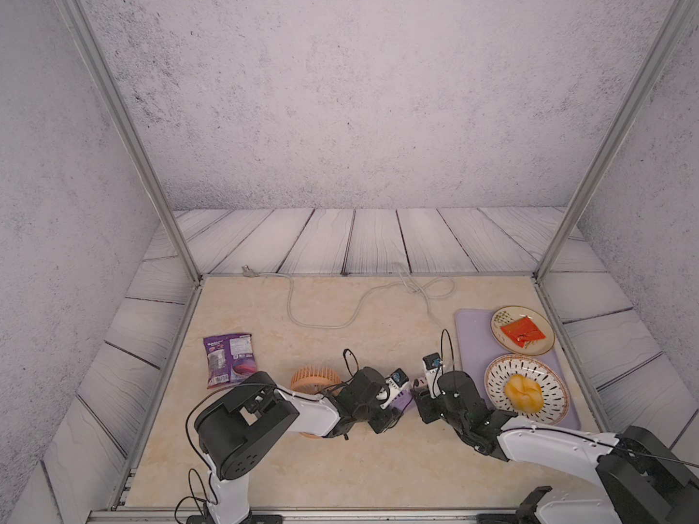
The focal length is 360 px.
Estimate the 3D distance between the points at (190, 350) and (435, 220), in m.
0.82
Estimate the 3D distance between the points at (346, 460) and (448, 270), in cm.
71.4
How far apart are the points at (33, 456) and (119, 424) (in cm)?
23.7
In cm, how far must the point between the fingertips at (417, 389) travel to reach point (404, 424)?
9.6
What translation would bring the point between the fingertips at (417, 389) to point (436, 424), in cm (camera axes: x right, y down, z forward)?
4.8, 8.9, 0.8
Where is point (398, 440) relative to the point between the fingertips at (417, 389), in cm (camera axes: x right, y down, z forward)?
-4.9, 11.7, -1.9
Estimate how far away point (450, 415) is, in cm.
73.2
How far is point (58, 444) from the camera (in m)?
0.68
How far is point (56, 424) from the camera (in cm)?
67.7
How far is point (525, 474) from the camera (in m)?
0.83
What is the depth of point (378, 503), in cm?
79.0
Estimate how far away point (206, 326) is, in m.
1.11
